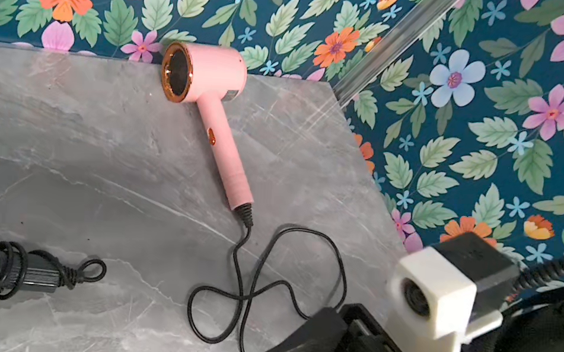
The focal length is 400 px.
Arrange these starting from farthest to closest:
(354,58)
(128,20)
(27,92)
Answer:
(354,58) → (128,20) → (27,92)

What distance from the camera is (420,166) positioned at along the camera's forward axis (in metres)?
0.84

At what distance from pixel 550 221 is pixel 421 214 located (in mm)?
197

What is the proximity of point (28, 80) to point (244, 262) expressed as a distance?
348 mm

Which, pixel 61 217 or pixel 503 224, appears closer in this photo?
pixel 61 217

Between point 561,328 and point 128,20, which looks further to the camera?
point 128,20

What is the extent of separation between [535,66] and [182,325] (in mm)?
641

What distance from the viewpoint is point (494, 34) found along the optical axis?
0.76m

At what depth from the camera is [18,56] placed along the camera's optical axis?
1.520 feet

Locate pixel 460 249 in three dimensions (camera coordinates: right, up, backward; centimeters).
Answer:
(8.0, -3.5, -20.5)

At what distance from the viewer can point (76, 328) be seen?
0.35m

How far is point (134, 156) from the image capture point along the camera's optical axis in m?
0.50

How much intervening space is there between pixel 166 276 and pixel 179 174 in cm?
14.3

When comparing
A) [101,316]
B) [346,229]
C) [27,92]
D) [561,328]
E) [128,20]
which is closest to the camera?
[561,328]

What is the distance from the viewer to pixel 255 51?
713 millimetres

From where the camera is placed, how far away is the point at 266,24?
67.6cm

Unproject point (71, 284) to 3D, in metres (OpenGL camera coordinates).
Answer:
(-0.210, -0.100, -0.352)

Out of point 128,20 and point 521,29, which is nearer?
point 128,20

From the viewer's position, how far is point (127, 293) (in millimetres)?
406

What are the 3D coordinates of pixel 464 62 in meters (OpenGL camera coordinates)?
(0.292, 0.170, -0.790)

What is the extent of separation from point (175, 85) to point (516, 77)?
533mm

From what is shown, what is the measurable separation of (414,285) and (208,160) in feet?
1.39

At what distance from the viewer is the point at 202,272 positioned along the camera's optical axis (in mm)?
481
